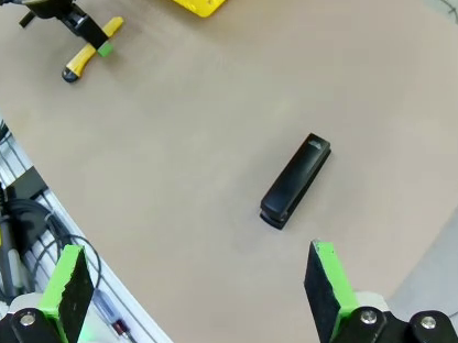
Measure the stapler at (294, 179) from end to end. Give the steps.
Real size ≈ 11.9 cm
Opposite edges: (266, 222), (322, 138)
Apparent size = sqrt((322 - 266)^2 + (222 - 138)^2) = 101 px
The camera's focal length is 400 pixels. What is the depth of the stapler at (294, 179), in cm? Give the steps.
Distance = focal length * real size / apparent size = 400 * 11.9 / 101 = 47.1 cm
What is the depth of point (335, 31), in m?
0.532
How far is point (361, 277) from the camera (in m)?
0.414
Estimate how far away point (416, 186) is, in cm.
42.0
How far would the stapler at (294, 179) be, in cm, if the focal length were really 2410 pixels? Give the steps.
Distance = focal length * real size / apparent size = 2410 * 11.9 / 101 = 284.0 cm
